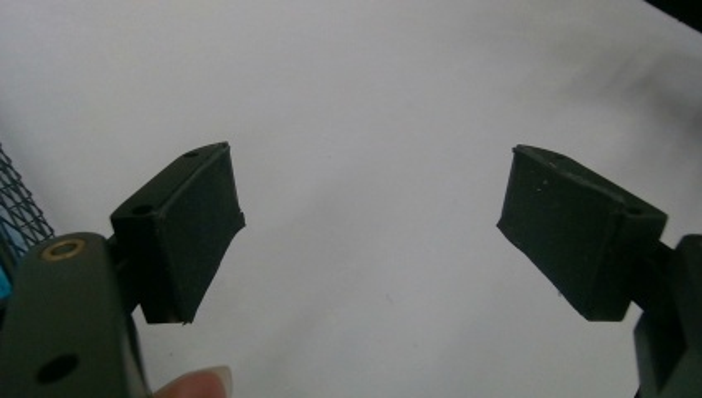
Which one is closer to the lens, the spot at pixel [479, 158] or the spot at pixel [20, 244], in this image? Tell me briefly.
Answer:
Pretty sure it's the spot at pixel [20, 244].
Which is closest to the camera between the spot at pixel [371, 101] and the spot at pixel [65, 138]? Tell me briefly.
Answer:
The spot at pixel [65, 138] is nearer.
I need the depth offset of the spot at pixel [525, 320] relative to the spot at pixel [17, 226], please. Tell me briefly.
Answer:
Around 35 millimetres, I think.
